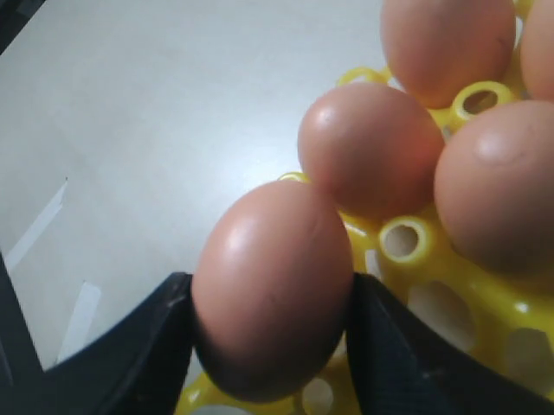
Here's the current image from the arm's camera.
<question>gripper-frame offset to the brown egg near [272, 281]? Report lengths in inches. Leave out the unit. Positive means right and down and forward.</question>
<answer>[0.0, -0.8, -0.8]</answer>
